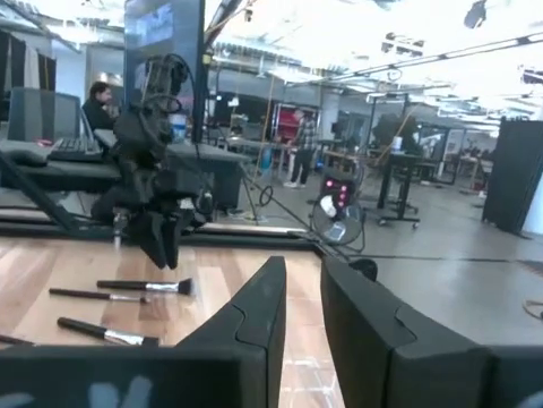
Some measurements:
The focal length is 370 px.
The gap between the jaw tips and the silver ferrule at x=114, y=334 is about 15.0 inches.
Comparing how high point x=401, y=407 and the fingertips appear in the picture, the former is lower.
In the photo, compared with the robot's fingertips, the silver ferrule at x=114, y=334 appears lower.
